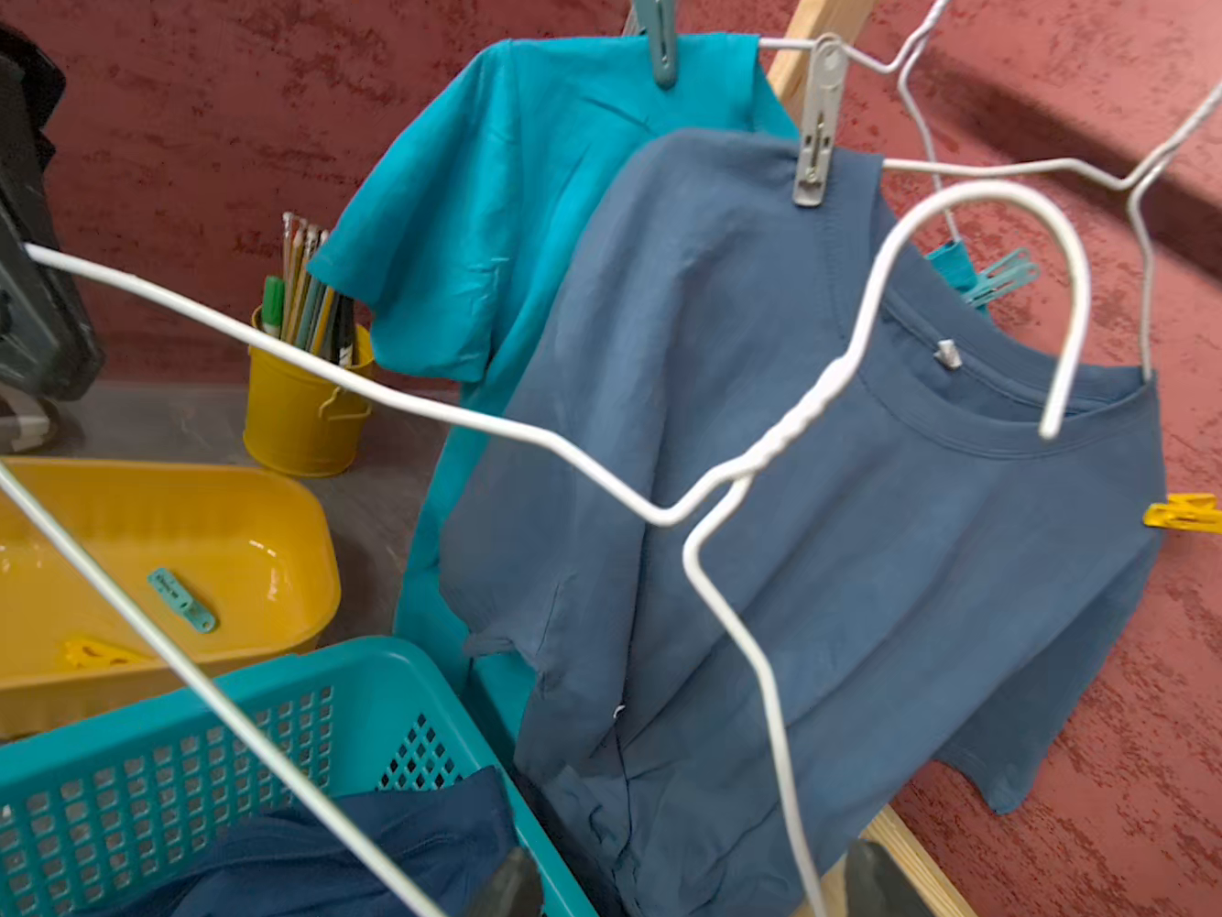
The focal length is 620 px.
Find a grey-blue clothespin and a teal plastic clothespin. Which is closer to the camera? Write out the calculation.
Grey-blue clothespin: at (662, 39), depth ≈ 30.8 cm
Teal plastic clothespin: at (161, 578), depth ≈ 42.6 cm
Compare the depths: 30.8 < 42.6
Closer: grey-blue clothespin
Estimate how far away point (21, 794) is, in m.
0.254
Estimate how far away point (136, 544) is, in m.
0.443
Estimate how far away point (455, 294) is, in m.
0.364
